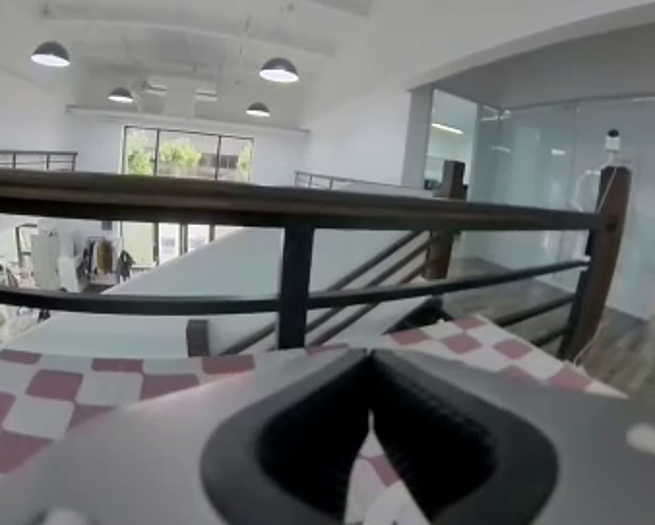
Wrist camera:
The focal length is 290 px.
Range to the spot at pixel (x=314, y=320)? No need to be exact.
About 2.2 metres from the camera.
Looking at this photo, is the spot at pixel (x=272, y=10) farther from the camera than the spot at pixel (x=124, y=217)? Answer yes or no.
yes
Estimate the true distance between the spot at pixel (x=272, y=10) and the spot at pixel (x=314, y=320). No need to be exact.
4.0 metres
Who's farther from the camera here, the spot at pixel (x=92, y=138) or the spot at pixel (x=564, y=167)?
It would be the spot at pixel (x=92, y=138).
how far away is the spot at pixel (x=564, y=167) from the spot at pixel (x=528, y=14)
No need to be exact.
It comes to 2.3 metres.
For this image, is the camera closer to the spot at pixel (x=258, y=152) or not, when compared with the spot at pixel (x=528, y=14)? Answer yes or no.
no
